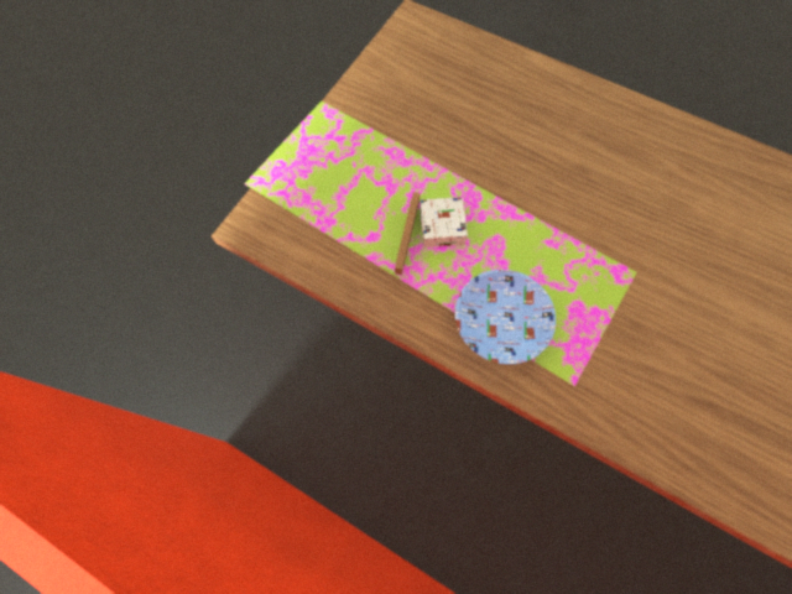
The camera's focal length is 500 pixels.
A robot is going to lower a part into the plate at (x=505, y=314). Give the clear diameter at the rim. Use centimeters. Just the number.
14
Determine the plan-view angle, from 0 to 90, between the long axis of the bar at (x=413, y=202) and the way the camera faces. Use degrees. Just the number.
14
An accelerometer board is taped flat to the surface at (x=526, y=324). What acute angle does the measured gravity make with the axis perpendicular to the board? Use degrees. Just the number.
0
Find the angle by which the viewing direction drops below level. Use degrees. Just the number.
68
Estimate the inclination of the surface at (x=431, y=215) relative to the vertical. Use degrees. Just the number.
90
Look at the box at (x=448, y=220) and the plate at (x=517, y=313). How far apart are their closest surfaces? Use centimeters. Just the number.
6
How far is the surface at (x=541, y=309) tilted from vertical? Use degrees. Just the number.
58
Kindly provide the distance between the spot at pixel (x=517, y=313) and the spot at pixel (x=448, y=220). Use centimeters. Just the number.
18
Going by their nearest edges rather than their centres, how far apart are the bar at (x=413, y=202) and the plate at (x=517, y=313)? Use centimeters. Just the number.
10
